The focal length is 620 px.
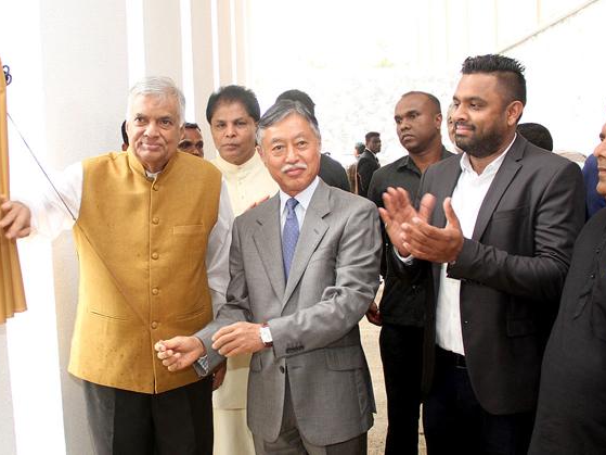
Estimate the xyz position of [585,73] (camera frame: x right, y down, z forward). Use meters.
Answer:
(3.14, -1.72, 7.21)

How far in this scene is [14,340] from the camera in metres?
2.40

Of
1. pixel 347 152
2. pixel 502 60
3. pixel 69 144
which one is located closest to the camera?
pixel 502 60

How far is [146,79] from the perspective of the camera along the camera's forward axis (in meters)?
2.10

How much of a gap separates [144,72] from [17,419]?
7.14 ft

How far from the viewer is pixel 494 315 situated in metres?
2.05

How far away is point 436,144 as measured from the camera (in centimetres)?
334

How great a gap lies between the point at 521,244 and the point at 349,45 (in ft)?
56.6

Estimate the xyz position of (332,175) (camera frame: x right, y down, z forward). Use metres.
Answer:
(0.15, -0.27, 3.31)

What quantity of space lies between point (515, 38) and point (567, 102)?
3015mm

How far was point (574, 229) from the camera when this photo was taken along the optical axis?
2032mm

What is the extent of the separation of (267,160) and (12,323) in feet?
3.93

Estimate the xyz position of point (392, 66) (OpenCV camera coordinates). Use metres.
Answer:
(2.60, -4.67, 18.40)

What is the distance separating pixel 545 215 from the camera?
204 centimetres

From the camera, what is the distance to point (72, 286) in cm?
262

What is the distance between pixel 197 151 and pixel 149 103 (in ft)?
4.71

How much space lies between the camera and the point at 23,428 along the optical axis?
2475 mm

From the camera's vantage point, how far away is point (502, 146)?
7.16 ft

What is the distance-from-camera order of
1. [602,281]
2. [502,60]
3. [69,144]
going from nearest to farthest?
[602,281] → [502,60] → [69,144]

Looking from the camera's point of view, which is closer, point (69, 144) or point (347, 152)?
point (69, 144)

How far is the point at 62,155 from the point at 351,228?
1.29 m

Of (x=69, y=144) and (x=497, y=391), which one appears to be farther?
(x=69, y=144)

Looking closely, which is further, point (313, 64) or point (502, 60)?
point (313, 64)
